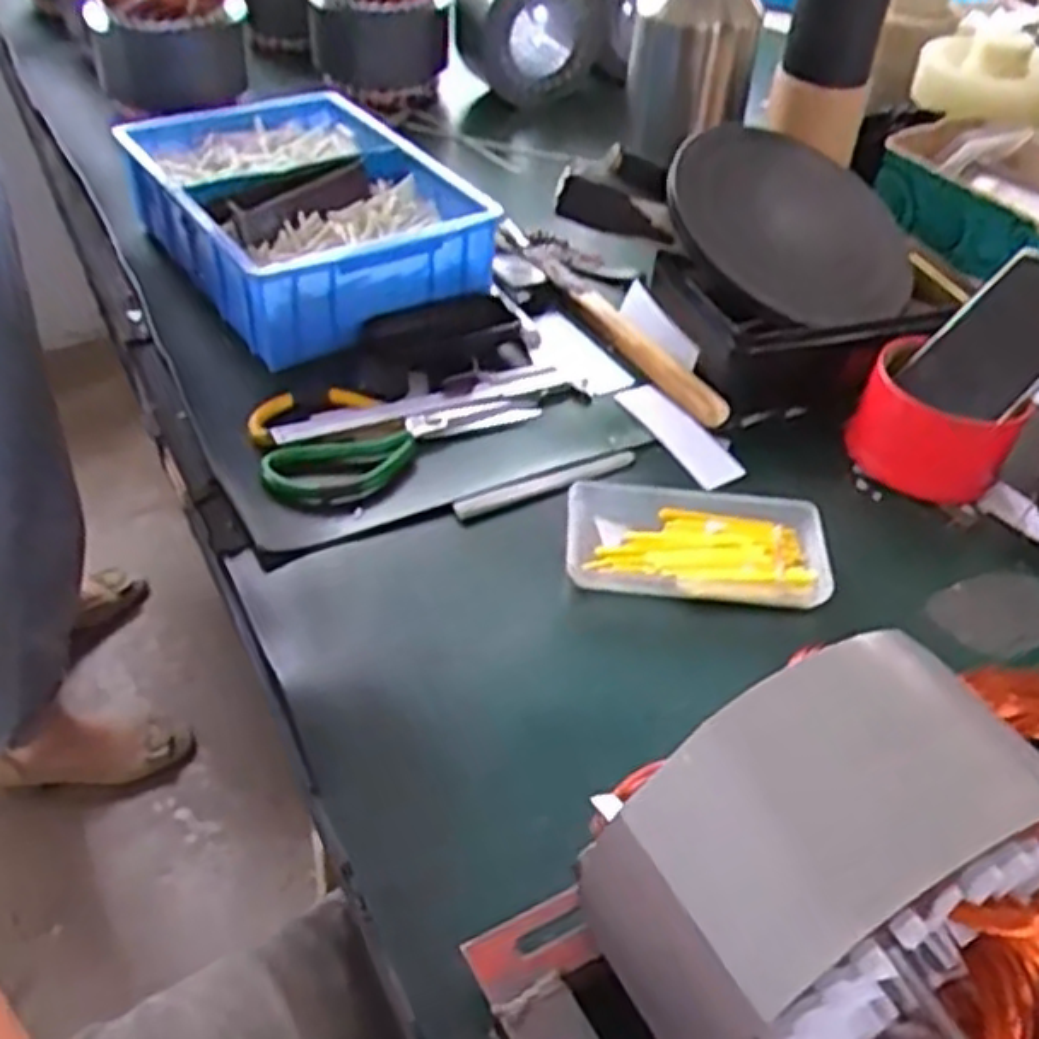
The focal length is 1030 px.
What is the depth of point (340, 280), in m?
0.74
